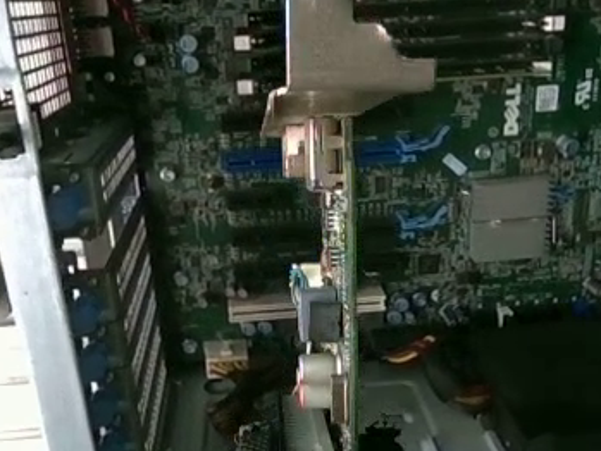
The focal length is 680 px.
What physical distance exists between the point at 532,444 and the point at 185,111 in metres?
0.22

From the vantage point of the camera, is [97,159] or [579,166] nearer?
[97,159]

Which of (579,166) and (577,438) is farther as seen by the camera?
(579,166)

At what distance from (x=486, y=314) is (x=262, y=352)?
13.0cm

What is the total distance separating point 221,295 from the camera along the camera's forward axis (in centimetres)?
37.4

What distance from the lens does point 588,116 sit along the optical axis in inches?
14.14

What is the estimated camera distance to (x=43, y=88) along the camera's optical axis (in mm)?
262

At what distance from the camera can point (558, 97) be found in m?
0.35

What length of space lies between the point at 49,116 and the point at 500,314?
263mm

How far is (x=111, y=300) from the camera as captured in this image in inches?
10.07

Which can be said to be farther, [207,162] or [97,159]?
[207,162]

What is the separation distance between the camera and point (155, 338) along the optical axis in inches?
13.67

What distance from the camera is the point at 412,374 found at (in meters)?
0.37

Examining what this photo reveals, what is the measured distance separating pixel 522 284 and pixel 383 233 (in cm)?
8.8

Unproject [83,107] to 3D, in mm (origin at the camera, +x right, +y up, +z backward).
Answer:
(-99, 53, -307)

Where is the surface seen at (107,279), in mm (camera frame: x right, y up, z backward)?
(-73, -21, -253)

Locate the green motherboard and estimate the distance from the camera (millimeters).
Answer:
(558, 93), 354 millimeters

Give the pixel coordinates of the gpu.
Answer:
[334, 231]

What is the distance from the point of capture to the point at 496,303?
389 mm
